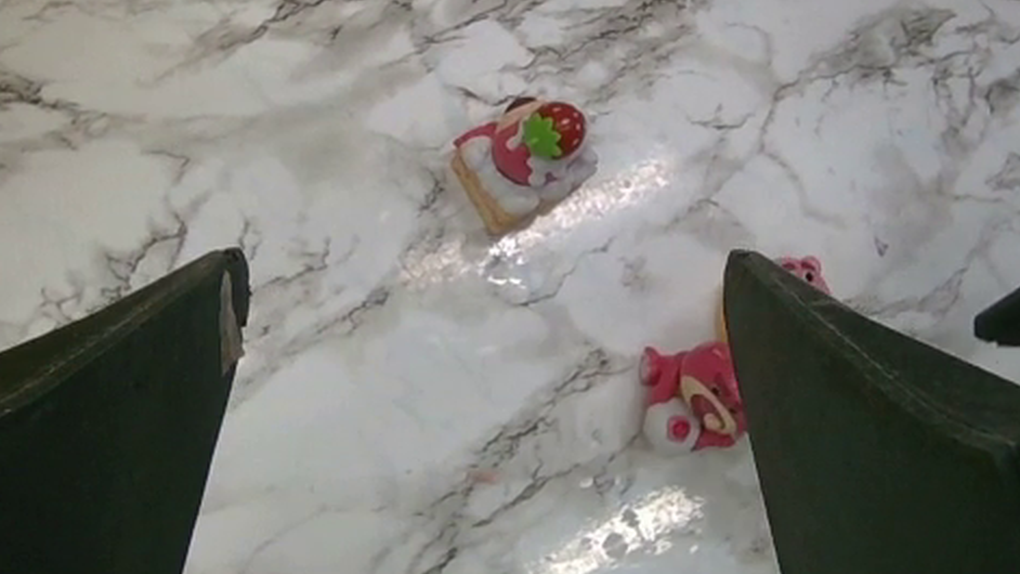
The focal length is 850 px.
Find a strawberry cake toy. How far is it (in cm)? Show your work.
Location: (520, 161)
Endpoints: (501, 116), (554, 202)
Size in pixels = sqrt((554 - 501)^2 + (202 - 116)^2) = 101 px
Actual size: about 4.2 cm
Depth = focal length * actual size / size in pixels = 850 * 4.2 / 101 = 35.3 cm
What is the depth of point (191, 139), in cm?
34.2
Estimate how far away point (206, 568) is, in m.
0.30
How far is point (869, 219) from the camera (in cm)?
41.3
